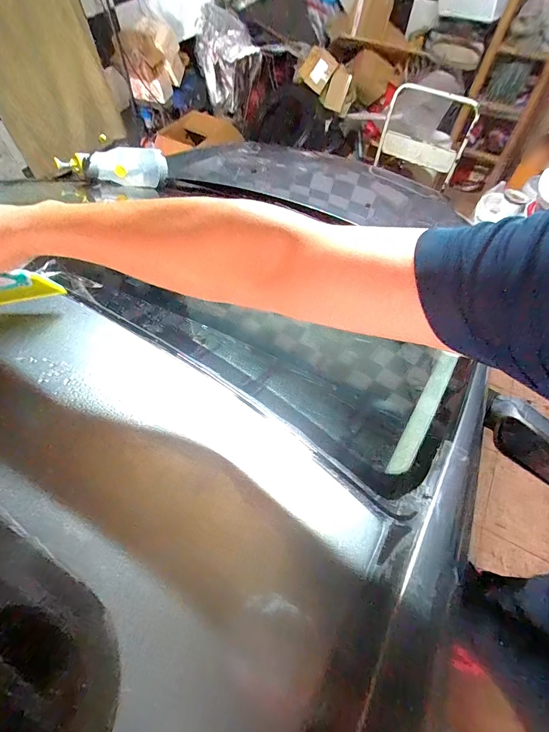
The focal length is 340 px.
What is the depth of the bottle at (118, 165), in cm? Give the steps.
Opposite edges: (54, 163), (168, 170)
Physical span ≈ 41.0 cm
Span in pixels = √((168 - 54)² + (170 - 163)²) = 114 px
Distance from the camera = focal length · physical span / span in pixels = 340 · 41.0 / 114 = 122.3 cm
